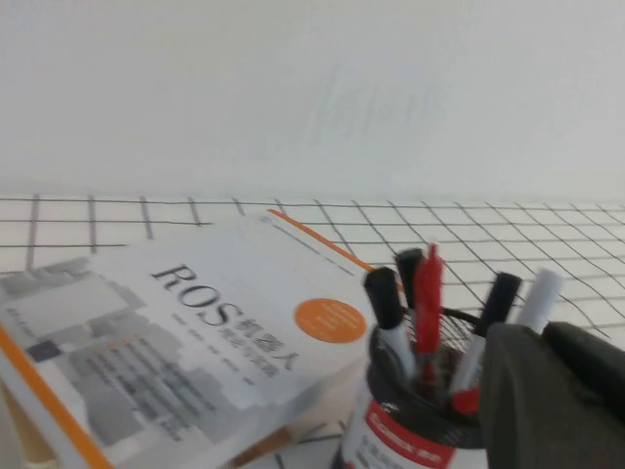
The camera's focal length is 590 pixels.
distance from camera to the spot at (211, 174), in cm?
62.5 cm
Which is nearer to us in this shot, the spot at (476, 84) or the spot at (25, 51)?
The spot at (25, 51)
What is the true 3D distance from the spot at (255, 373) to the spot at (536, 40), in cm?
52.5 cm
